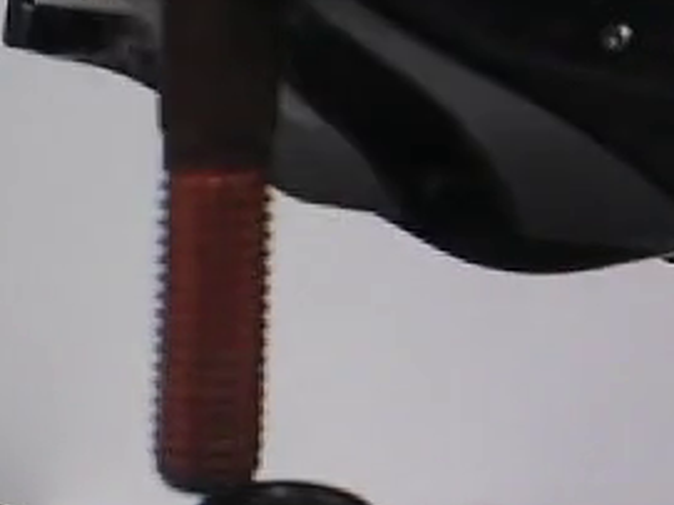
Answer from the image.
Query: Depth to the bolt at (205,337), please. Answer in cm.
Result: 10.2 cm
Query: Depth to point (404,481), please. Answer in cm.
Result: 74.9 cm
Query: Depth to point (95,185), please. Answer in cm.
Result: 78.3 cm
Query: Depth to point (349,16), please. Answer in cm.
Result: 10.8 cm
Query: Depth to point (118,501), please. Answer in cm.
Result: 83.3 cm
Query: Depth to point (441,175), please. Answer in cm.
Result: 16.3 cm
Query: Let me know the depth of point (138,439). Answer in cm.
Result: 81.6 cm
